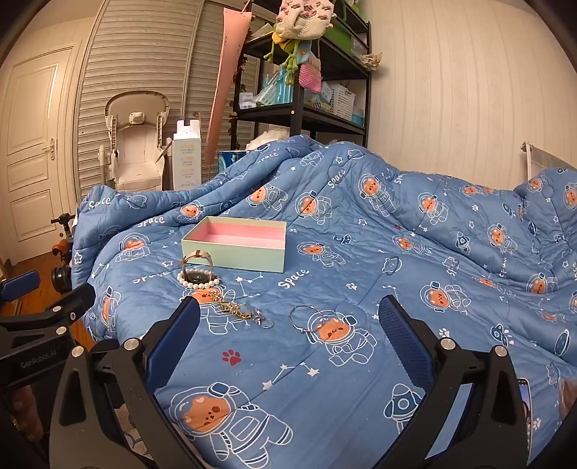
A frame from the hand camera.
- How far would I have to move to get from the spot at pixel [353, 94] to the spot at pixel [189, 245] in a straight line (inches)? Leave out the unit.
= 52.7
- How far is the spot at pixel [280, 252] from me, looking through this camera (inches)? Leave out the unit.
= 15.2
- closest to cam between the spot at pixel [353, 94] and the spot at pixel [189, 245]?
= spot at pixel [189, 245]
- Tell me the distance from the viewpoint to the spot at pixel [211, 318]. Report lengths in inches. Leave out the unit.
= 10.5
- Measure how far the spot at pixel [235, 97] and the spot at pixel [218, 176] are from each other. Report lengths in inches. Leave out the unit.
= 27.2
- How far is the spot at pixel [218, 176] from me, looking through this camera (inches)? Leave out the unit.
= 27.6
